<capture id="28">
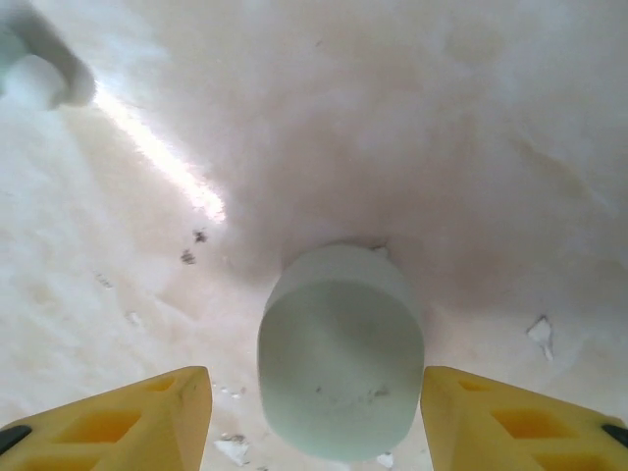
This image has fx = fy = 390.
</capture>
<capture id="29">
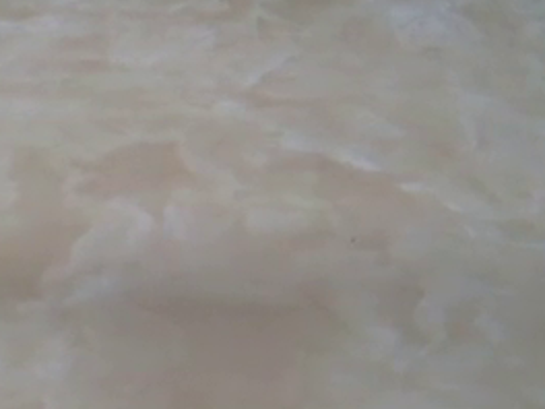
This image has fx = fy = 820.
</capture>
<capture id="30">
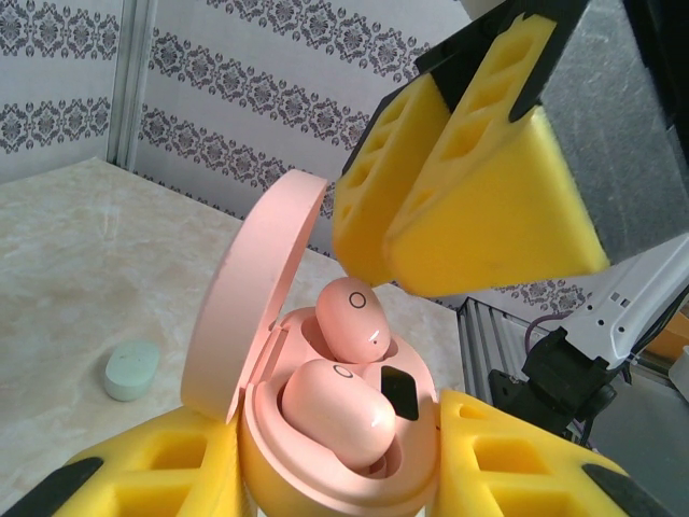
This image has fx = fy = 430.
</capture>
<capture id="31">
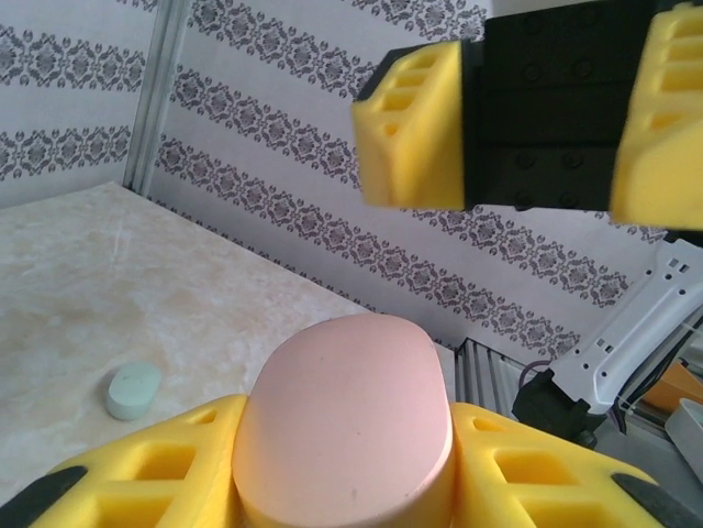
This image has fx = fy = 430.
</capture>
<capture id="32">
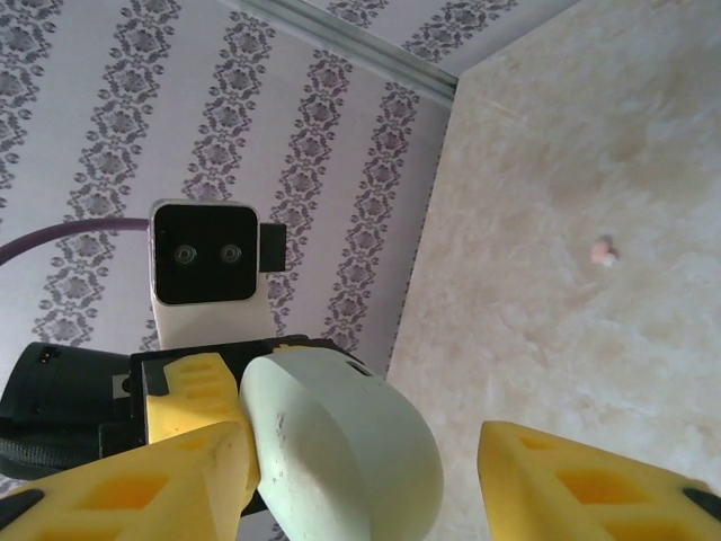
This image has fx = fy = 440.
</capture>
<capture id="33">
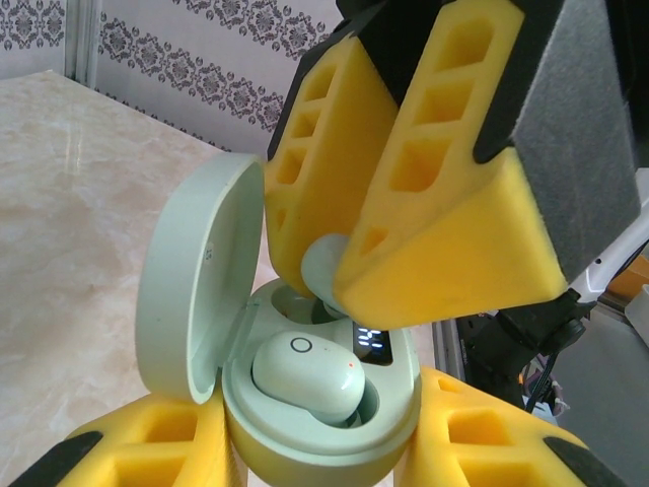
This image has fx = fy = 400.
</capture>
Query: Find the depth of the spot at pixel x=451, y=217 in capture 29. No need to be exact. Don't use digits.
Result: Twenty-six centimetres.
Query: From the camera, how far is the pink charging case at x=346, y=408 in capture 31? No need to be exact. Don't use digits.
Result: Eight centimetres.
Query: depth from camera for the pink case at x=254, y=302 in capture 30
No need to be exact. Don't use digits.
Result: Seven centimetres.
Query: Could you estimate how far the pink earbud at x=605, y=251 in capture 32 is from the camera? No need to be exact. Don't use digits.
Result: Thirty-nine centimetres.
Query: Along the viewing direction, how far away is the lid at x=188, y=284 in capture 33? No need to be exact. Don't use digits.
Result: Six centimetres.
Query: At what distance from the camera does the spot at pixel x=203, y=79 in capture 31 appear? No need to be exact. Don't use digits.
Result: Seventy-eight centimetres.
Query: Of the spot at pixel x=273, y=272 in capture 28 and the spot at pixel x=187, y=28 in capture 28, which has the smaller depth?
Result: The spot at pixel x=187, y=28 in capture 28.
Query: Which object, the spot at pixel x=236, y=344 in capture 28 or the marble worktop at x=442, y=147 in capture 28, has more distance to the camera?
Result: The spot at pixel x=236, y=344 in capture 28.
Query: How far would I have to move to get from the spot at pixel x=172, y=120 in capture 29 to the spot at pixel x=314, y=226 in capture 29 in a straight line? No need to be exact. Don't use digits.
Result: Seven centimetres.
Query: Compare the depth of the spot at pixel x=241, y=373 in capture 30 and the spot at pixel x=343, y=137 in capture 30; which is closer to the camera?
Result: The spot at pixel x=241, y=373 in capture 30.
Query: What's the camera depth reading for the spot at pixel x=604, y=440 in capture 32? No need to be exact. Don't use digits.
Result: Thirty-six centimetres.
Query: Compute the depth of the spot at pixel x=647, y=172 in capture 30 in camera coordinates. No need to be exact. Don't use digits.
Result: Nine centimetres.
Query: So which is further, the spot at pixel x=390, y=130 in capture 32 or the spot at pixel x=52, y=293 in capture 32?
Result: The spot at pixel x=390, y=130 in capture 32.
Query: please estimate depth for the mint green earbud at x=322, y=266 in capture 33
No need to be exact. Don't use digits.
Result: Nine centimetres.
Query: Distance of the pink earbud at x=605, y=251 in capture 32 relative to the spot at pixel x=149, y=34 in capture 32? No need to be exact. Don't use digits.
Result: Sixty-six centimetres.
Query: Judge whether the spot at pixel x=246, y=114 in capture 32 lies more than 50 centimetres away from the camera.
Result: Yes.
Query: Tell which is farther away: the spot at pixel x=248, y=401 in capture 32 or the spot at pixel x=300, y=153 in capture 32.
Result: The spot at pixel x=300, y=153 in capture 32.
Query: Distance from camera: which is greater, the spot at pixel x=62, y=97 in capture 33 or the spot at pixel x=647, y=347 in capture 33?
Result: The spot at pixel x=647, y=347 in capture 33.
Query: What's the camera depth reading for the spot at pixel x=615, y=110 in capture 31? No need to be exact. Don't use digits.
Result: Fourteen centimetres.
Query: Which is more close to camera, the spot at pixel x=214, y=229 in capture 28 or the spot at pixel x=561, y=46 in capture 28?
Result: The spot at pixel x=561, y=46 in capture 28.
